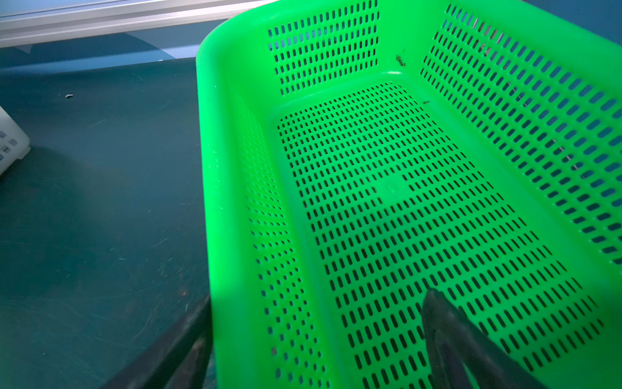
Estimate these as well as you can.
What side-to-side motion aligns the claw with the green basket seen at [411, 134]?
Right by 0.110 meters.

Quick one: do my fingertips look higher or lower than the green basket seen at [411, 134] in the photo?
Lower.

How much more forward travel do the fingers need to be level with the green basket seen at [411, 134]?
0.168 meters.

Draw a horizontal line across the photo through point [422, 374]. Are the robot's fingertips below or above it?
Above.

